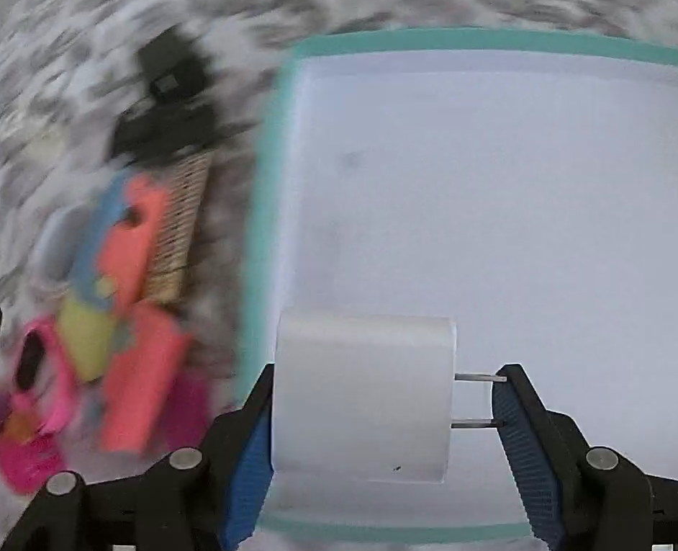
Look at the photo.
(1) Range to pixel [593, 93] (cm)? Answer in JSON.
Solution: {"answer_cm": 20.7}
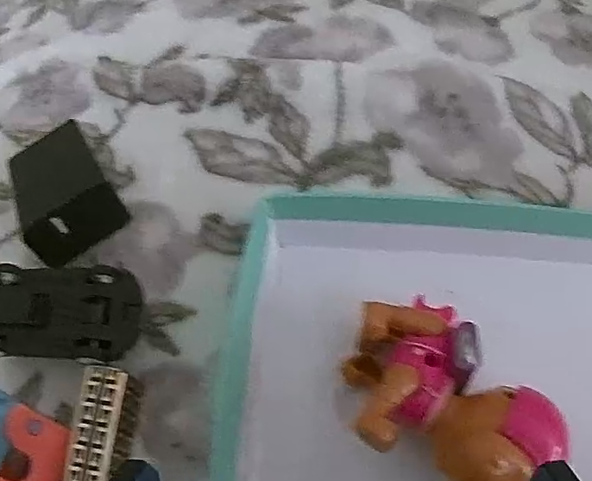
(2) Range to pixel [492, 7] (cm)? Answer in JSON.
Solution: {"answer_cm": 26.8}
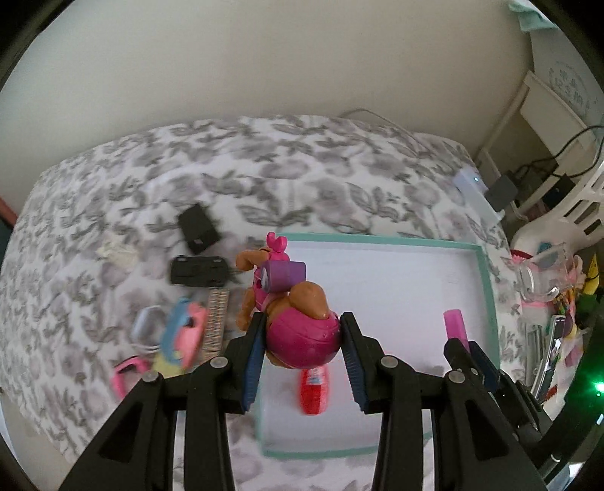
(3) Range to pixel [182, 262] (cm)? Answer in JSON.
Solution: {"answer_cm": 22.2}
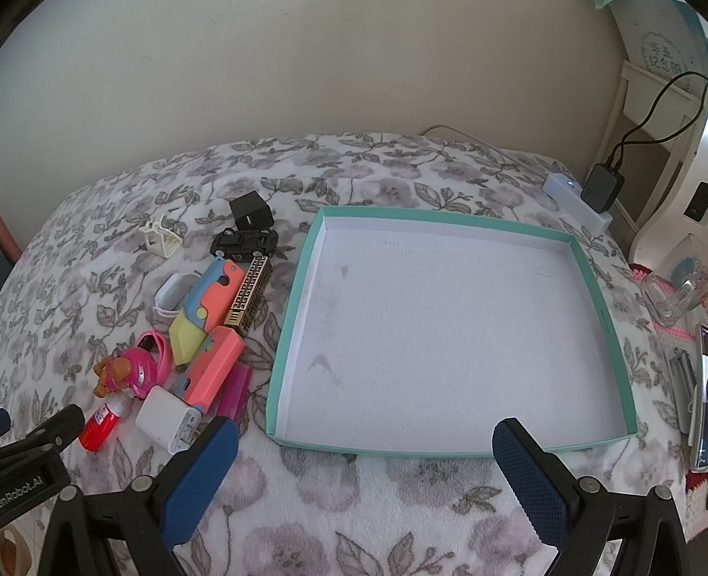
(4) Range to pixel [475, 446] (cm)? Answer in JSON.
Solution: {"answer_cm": 18.9}
